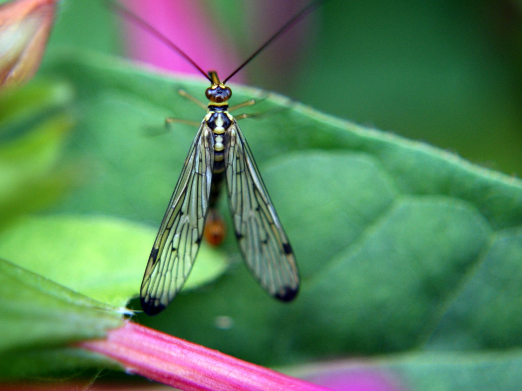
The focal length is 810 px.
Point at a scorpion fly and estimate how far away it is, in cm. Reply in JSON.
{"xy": [204, 190], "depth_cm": 6.2}
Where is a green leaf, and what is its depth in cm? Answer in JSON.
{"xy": [90, 254], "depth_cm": 5.3}
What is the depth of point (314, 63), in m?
0.090
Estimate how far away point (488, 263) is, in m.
0.055
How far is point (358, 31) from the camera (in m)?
0.090
